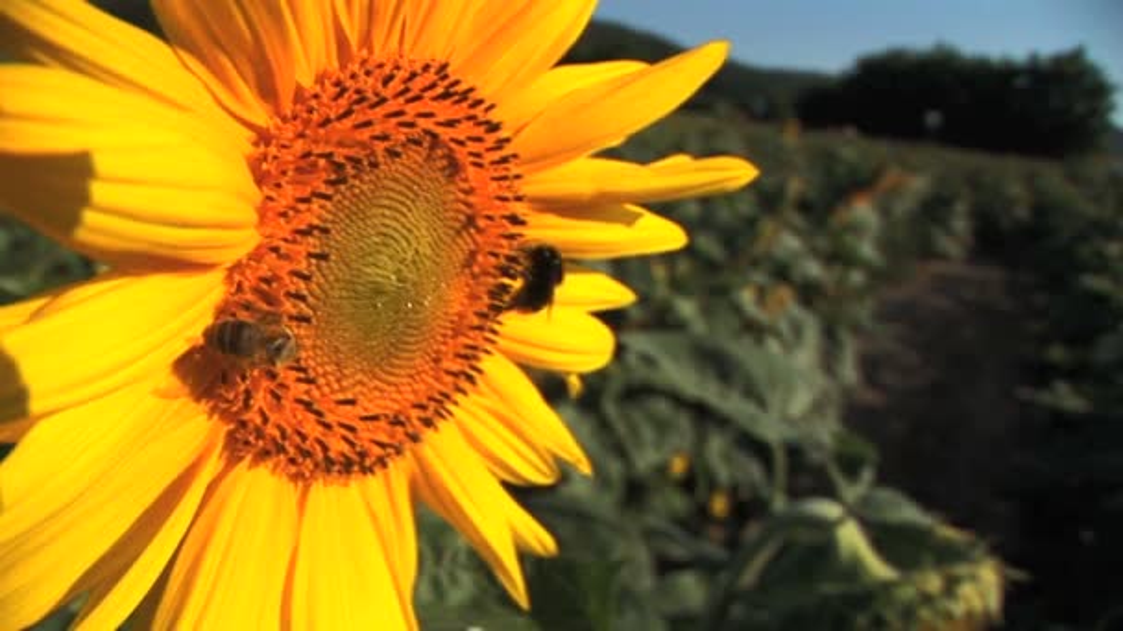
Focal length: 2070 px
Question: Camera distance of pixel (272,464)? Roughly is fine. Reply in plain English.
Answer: Pixel (272,464) has a depth from the camera of 31 centimeters.

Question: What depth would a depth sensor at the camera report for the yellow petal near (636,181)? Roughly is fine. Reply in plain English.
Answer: In this image, the depth of the yellow petal near (636,181) is roughly 32 centimeters.

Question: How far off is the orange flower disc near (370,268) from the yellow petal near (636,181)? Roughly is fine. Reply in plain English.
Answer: Taking depth into account, the yellow petal near (636,181) and the orange flower disc near (370,268) are 4 centimeters apart.

